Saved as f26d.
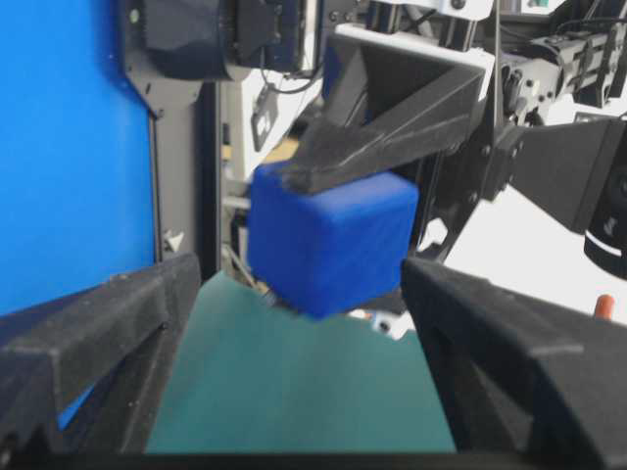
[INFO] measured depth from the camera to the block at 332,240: 0.18 m.
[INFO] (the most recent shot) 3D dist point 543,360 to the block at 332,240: 0.10 m.
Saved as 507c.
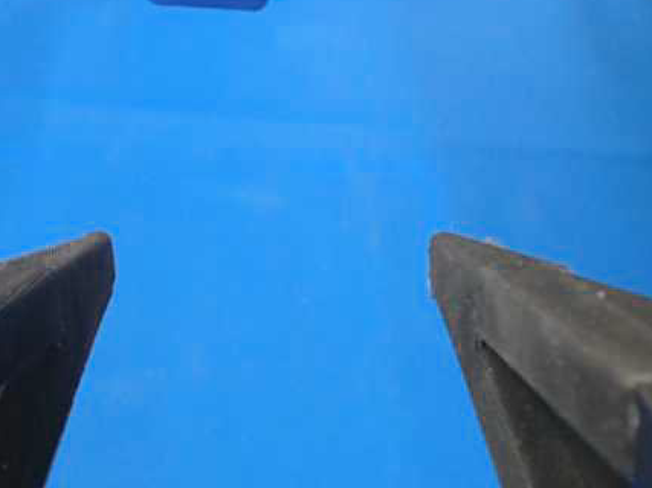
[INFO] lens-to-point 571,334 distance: 0.10 m.
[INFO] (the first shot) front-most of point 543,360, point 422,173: Point 543,360.
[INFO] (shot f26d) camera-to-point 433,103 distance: 0.21 m.
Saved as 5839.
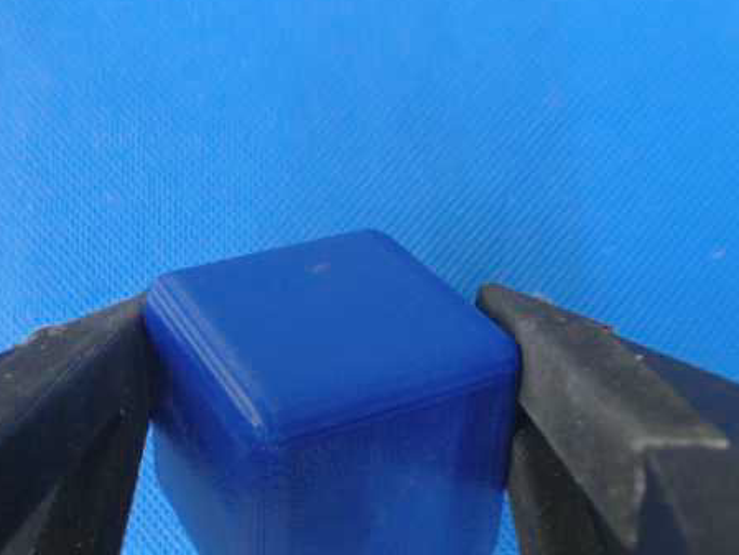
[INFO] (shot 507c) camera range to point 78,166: 0.54 m.
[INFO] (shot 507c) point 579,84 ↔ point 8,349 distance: 0.58 m.
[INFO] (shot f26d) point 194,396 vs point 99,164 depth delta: 0.13 m.
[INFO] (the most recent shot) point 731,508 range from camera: 0.08 m.
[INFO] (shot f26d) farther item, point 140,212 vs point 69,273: Point 140,212.
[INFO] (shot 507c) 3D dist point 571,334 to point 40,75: 0.53 m.
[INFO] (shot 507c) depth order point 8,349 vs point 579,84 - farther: Point 579,84.
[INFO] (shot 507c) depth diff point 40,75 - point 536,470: 0.46 m.
